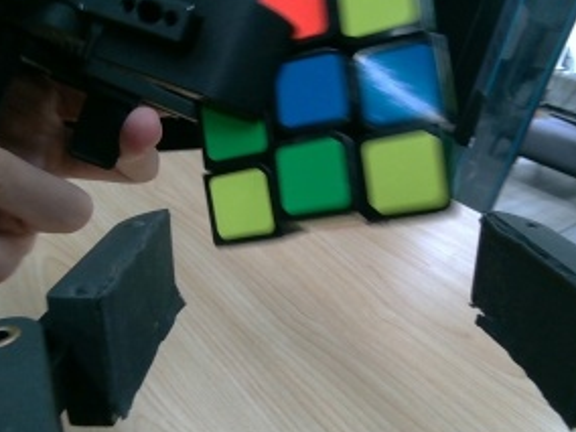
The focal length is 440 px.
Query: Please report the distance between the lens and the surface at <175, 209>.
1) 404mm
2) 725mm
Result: 1
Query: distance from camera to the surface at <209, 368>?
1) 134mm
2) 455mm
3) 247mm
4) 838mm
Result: 3
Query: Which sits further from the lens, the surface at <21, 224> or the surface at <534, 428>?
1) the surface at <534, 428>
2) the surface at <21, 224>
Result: 1
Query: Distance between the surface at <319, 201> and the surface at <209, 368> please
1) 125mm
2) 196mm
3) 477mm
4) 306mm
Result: 2
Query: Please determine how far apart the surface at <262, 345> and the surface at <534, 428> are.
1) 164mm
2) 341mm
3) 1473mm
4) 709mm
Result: 1
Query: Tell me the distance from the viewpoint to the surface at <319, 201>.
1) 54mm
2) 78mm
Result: 2
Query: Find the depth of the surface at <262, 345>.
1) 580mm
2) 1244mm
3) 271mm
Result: 3
